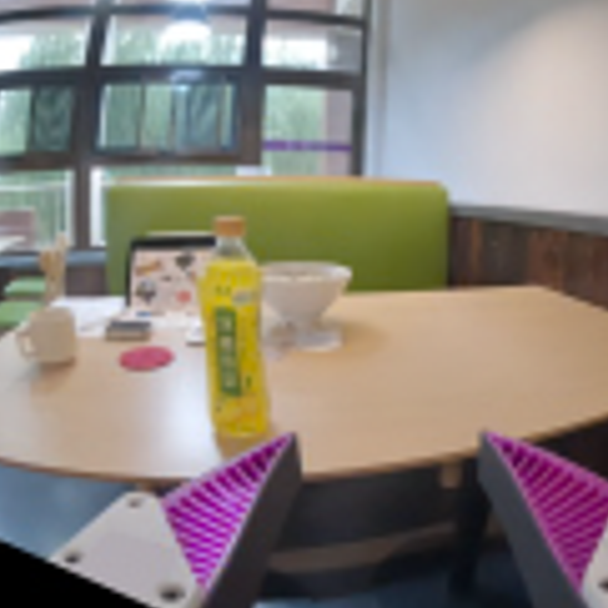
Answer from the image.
<question>Compute the norm of the vector from the yellow-green bottle near (238, 349) to the white cup near (52, 339). Use mm. Leave out the unit.</question>
<answer>377</answer>
<question>how far away is the white bowl near (304, 298) from the camera in this shot
Use mm. Leave out the unit.</question>
<answer>787</answer>
<question>Is it pixel (133, 118) or the wooden table near (434, 369) that's farther from the camera?</question>
<answer>pixel (133, 118)</answer>
<question>Depth estimate for the white cup near (52, 339), please. Use mm. Leave out the unit.</question>
<answer>608</answer>
